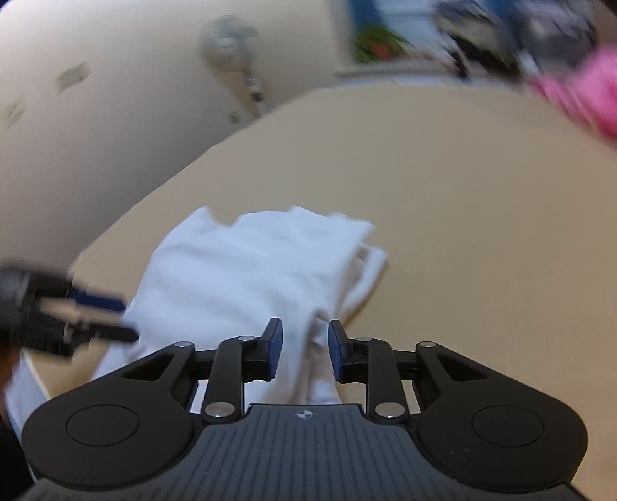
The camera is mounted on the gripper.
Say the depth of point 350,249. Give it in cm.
23.4 cm
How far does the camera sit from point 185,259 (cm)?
26.1 cm
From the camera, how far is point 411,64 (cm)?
150.6 cm
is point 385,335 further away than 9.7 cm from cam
yes
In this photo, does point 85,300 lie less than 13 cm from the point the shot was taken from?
no
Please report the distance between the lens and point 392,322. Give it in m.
0.248 m
